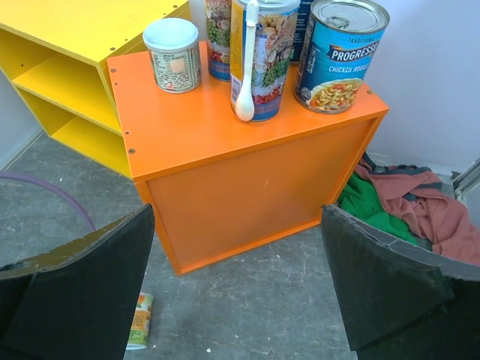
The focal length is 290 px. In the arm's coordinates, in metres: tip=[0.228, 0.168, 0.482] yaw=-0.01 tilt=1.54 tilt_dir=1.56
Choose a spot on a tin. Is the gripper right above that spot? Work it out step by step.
Tin: at (277, 19)
Spot straight below the gripper: (234, 347)
Gap right in the image ≈ 0.037 m
Gap up in the image ≈ 0.203 m
Image right, in the arm's axes = (cos(yaw), sin(yaw)) = (cos(-0.01), sin(-0.01)) = (1.000, -0.010)
Image up, in the arm's axes = (-sin(yaw), cos(yaw)) = (0.010, 1.000)
Move = gap right · image right + gap up · image up = 0.037 · (1.000, -0.010) + 0.203 · (0.010, 1.000) = (0.039, 0.203) m
New position = tip + move = (0.228, 0.168) + (0.039, 0.203) = (0.267, 0.371) m
Distance to move = √(0.039² + 0.203²) = 0.207 m
Lined up (within 0.02 m)? 0.207 ≥ 0.02, so no
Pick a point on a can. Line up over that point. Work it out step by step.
Can: at (346, 29)
Spot straight below the gripper: (234, 347)
Gap right in the image ≈ 0.112 m
Gap up in the image ≈ 0.225 m
Image right, in the arm's axes = (cos(yaw), sin(yaw)) = (cos(-0.01), sin(-0.01)) = (1.000, -0.010)
Image up, in the arm's axes = (-sin(yaw), cos(yaw)) = (0.010, 1.000)
Move = gap right · image right + gap up · image up = 0.112 · (1.000, -0.010) + 0.225 · (0.010, 1.000) = (0.114, 0.224) m
New position = tip + move = (0.228, 0.168) + (0.114, 0.224) = (0.342, 0.392) m
Distance to move = √(0.114² + 0.224²) = 0.251 m
Already lined up (within 0.02 m)? 0.251 ≥ 0.02, so no
